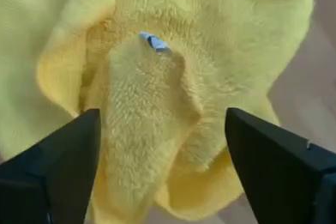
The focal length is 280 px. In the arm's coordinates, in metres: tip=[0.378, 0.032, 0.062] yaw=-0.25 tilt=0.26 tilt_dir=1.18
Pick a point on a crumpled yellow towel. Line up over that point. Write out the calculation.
Crumpled yellow towel: at (144, 89)
Where the gripper would land: (159, 102)
Error right in the image ≈ -0.007 m
Error up in the image ≈ 0.007 m
Image right, in the arm's axes = (cos(yaw), sin(yaw)) = (cos(-0.25), sin(-0.25)) = (0.969, -0.247)
Image up, in the arm's axes = (-sin(yaw), cos(yaw)) = (0.247, 0.969)
Move = error right · image right + error up · image up = -0.007 · (0.969, -0.247) + 0.007 · (0.247, 0.969) = (-0.005, 0.009) m
New position = tip + move = (0.378, 0.032) + (-0.005, 0.009) = (0.373, 0.041) m
Length of the move = √((-0.005)² + 0.009²) = 0.010 m
Lined up already (within 0.02 m)? 0.010 < 0.02, so yes
